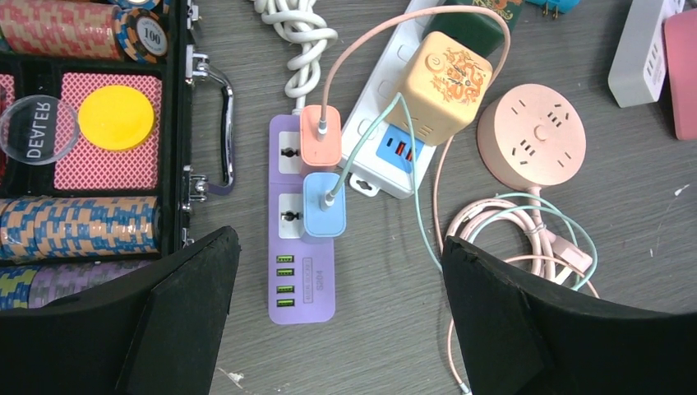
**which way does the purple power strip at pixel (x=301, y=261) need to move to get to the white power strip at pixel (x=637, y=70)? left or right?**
right

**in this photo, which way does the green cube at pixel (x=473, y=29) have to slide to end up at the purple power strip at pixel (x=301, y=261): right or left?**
left

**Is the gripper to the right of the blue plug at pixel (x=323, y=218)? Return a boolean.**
true

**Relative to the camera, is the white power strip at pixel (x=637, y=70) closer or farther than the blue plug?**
farther

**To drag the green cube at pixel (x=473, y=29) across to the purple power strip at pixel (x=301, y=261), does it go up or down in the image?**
down

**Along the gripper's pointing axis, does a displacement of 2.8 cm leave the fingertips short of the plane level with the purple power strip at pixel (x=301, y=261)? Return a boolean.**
true

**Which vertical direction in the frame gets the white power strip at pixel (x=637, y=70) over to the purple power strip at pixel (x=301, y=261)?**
down

